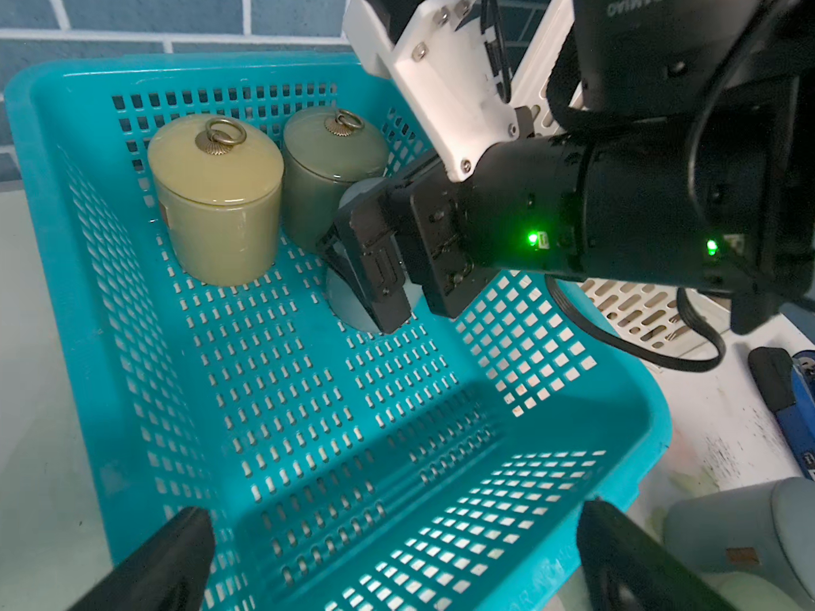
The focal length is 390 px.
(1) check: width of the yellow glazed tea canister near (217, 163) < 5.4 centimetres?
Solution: No.
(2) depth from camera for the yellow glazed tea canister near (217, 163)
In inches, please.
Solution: The yellow glazed tea canister near (217, 163) appears at a camera distance of 9.3 inches.
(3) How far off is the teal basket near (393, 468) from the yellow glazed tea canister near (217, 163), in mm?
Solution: Measured point to point, the yellow glazed tea canister near (217, 163) and the teal basket near (393, 468) are 216 millimetres apart.
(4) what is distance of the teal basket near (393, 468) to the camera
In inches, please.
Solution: Along the camera's viewing axis, the teal basket near (393, 468) is 10.3 inches out.
